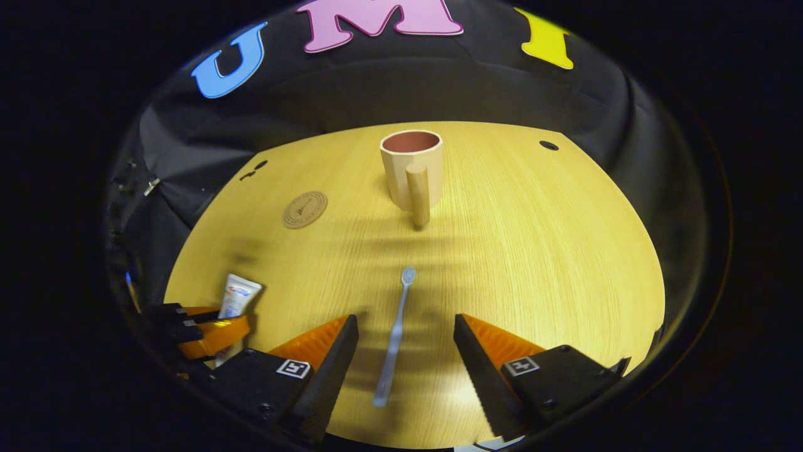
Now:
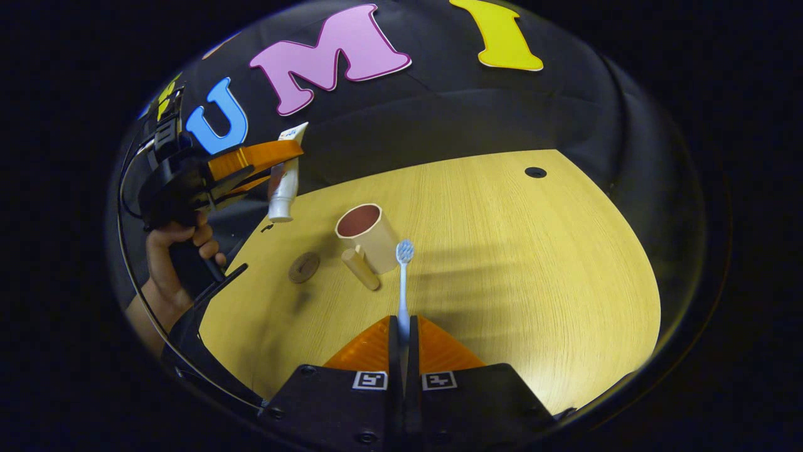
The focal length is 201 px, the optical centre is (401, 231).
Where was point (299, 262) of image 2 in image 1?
[298, 203]
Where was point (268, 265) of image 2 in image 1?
[253, 210]
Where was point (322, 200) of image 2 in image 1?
[316, 148]
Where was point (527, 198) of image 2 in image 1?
[548, 164]
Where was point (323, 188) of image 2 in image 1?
[318, 136]
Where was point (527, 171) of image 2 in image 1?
[541, 142]
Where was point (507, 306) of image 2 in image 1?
[557, 246]
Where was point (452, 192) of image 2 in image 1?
[477, 147]
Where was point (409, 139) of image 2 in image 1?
[434, 94]
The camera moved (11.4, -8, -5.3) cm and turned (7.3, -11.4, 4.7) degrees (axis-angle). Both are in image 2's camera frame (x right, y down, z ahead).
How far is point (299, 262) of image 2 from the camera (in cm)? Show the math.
Match in image 1: (298, 203)
Lens distortion: too large to triangulate
Depth by eye ≈ 42.2 cm
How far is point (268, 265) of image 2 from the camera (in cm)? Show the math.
Match in image 1: (253, 210)
Lens distortion: too large to triangulate
Depth by eye ≈ 46.2 cm
